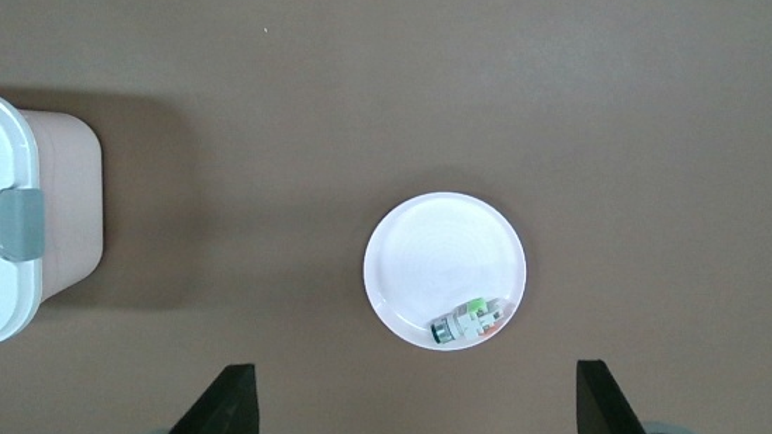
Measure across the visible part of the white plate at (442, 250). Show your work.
Actual size ≈ 18.3 cm
Opposite edges: (364, 271), (525, 271)
Size in pixels = 525 - 364 = 161 px
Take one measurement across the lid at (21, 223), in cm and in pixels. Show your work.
Actual size ≈ 19.7 cm
Opposite edges: (21, 114), (21, 327)
Size in pixels = 327 - 114 = 213 px
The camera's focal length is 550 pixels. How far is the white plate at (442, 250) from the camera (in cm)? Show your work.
Distance from the camera = focal length × actual size / size in pixels = 550 × 18.3 / 161 = 62.5 cm
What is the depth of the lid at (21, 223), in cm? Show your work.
Distance from the camera = focal length × actual size / size in pixels = 550 × 19.7 / 213 = 50.9 cm
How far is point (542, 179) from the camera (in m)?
0.620
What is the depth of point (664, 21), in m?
0.599
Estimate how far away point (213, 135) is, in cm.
62.0
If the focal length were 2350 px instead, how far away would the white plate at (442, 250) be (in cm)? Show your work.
Distance from the camera = focal length × actual size / size in pixels = 2350 × 18.3 / 161 = 267.1 cm
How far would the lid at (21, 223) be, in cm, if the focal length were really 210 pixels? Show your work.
Distance from the camera = focal length × actual size / size in pixels = 210 × 19.7 / 213 = 19.4 cm
